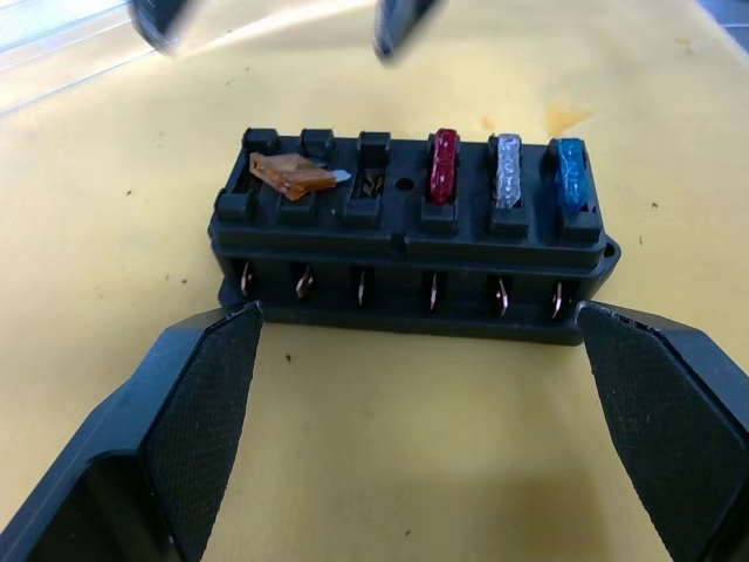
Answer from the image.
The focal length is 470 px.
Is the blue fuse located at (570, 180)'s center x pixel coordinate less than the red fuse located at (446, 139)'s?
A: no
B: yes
A
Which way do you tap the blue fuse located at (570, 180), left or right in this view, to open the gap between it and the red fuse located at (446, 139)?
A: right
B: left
A
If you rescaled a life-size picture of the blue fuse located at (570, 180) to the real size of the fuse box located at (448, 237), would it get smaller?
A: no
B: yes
A
